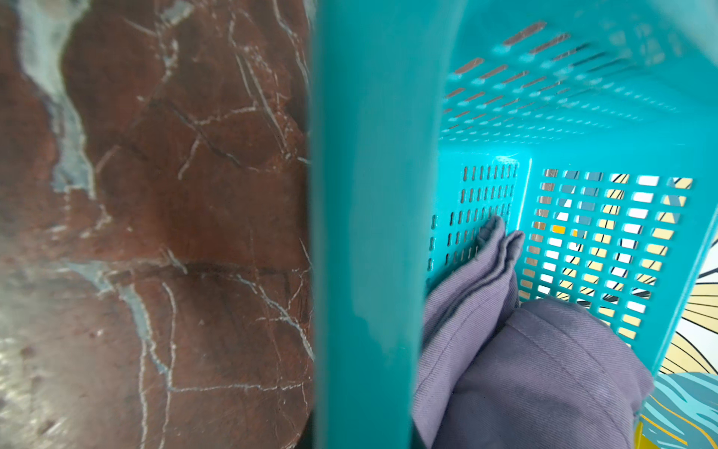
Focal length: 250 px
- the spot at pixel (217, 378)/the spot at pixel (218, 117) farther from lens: the spot at pixel (217, 378)
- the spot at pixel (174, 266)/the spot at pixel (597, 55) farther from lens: the spot at pixel (174, 266)
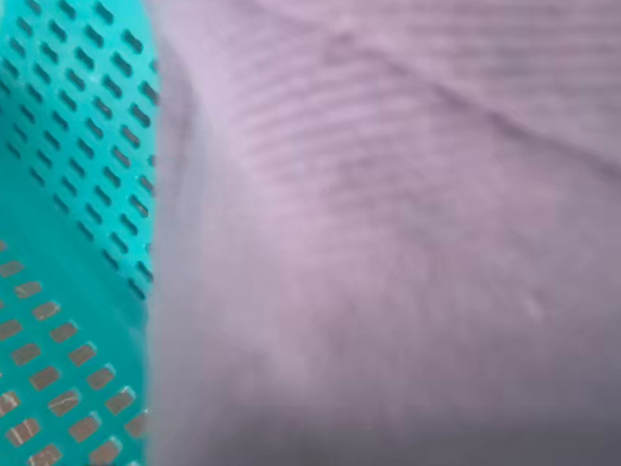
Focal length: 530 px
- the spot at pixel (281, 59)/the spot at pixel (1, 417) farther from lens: the spot at pixel (1, 417)
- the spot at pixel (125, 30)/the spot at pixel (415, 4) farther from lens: the spot at pixel (125, 30)
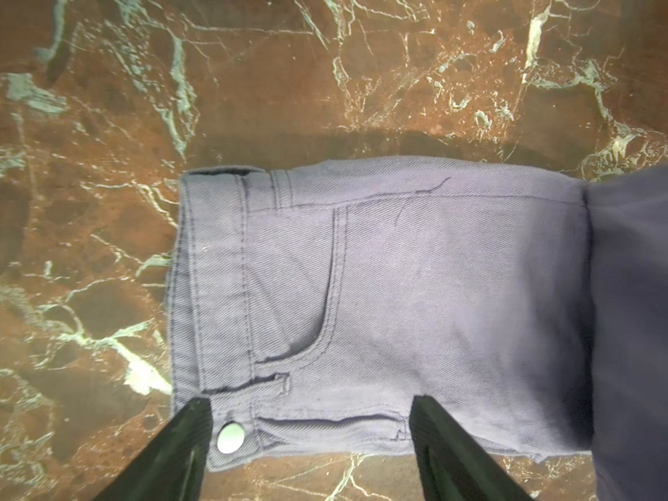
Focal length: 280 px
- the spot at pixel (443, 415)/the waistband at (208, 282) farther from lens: the waistband at (208, 282)
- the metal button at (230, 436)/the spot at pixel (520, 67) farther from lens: the spot at pixel (520, 67)
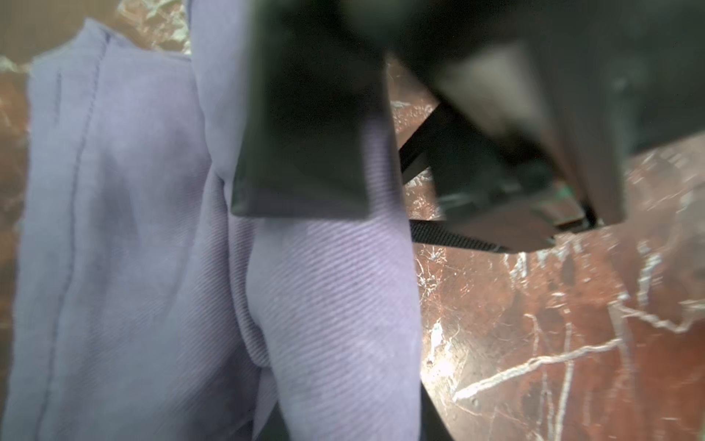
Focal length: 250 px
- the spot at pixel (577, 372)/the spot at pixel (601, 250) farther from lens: the spot at pixel (601, 250)
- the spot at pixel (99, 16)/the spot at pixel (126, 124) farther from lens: the spot at pixel (99, 16)
